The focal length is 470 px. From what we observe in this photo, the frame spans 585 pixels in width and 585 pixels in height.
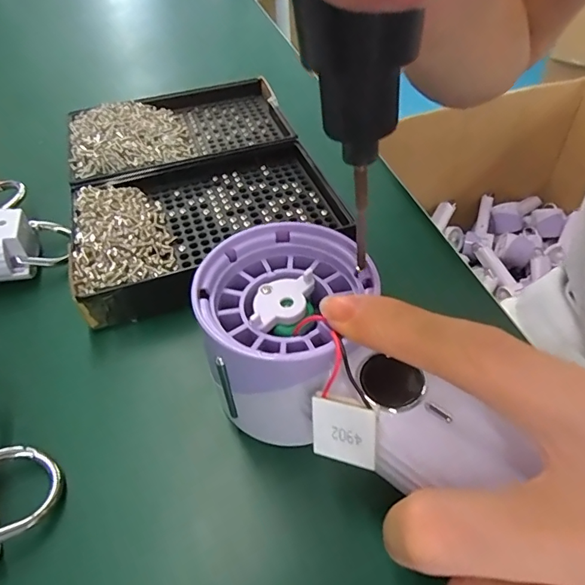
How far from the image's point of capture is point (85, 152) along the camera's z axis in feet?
0.893

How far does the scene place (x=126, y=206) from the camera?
0.246 meters

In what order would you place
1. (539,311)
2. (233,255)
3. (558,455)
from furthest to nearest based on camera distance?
(539,311) > (233,255) > (558,455)

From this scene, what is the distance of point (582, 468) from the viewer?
101mm

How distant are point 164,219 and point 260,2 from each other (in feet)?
5.213

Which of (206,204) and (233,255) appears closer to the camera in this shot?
(233,255)

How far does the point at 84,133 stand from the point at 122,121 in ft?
0.080

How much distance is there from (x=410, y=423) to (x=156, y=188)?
0.648ft

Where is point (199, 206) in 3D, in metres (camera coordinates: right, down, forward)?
(-0.051, -0.048, 0.258)

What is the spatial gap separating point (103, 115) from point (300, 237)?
19.7cm

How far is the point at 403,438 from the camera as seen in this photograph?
13.8cm

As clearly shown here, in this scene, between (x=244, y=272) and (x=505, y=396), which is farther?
(x=244, y=272)

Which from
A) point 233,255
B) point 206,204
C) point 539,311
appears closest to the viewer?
point 233,255

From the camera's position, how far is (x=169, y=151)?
28.8cm

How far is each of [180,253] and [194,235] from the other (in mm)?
14

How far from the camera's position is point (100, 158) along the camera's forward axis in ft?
0.874

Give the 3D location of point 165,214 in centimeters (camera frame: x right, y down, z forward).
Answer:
(-6.8, -4.2, 25.2)

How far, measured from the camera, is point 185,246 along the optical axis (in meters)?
0.236

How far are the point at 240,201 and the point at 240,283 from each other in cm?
9.6

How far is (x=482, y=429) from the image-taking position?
135 millimetres

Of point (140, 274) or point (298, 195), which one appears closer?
point (140, 274)

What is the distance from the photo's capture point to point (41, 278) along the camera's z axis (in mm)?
242

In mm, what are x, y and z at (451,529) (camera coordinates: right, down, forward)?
(34, 51, 101)
